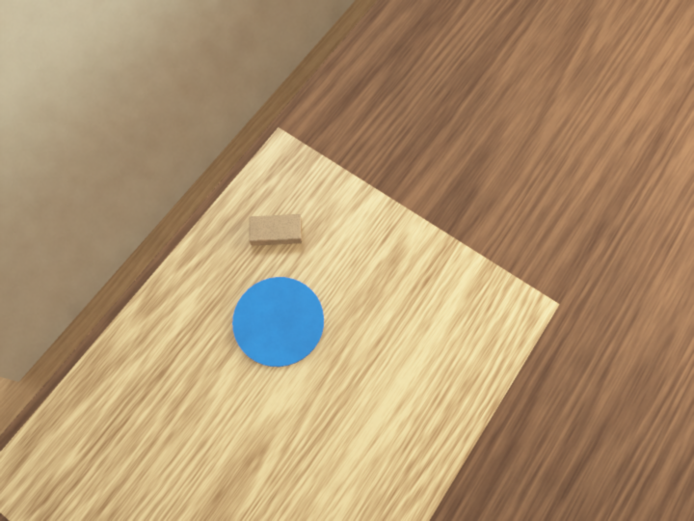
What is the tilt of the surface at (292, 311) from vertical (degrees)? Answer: 90
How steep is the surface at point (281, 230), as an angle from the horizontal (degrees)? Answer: 0
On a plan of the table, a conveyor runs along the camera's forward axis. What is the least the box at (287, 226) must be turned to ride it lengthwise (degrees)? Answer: 87
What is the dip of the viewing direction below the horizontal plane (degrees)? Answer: 71
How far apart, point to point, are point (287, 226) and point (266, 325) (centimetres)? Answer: 11.0
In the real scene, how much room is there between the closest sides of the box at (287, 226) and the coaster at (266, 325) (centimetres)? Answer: 3.9
